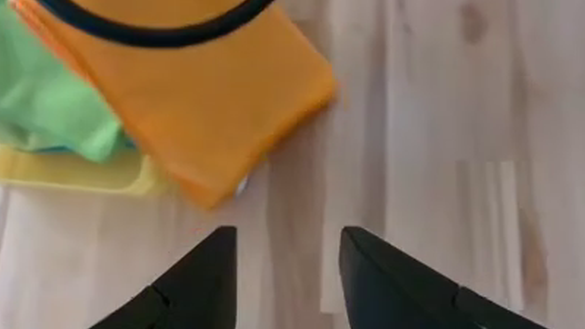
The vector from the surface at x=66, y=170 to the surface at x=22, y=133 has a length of 4.8 cm.
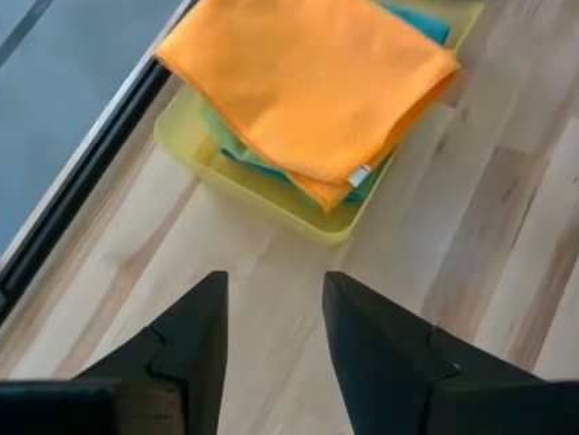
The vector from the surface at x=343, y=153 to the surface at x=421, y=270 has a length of 12.3 cm.
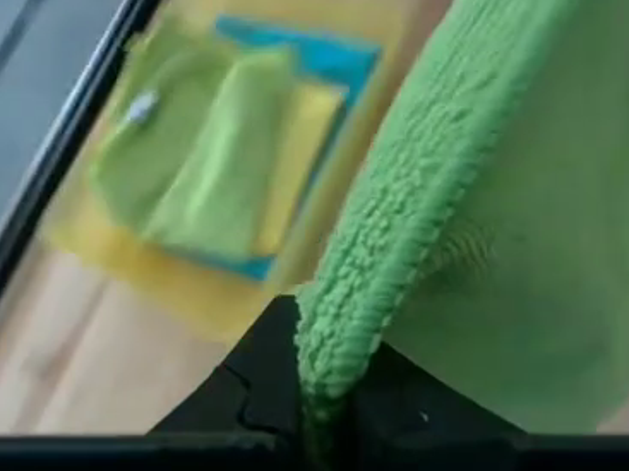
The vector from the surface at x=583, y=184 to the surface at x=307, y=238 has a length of 27.7 cm.
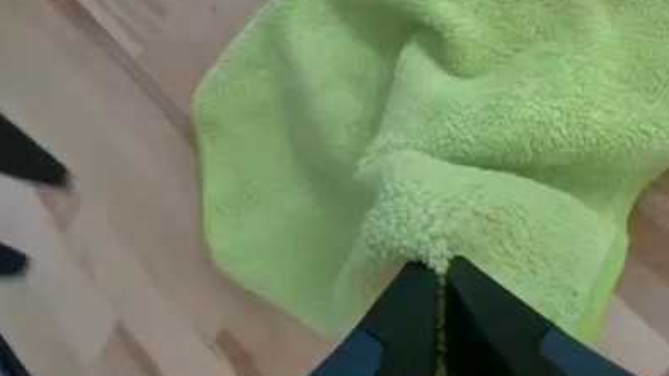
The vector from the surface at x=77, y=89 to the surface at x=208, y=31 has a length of 10.5 cm.
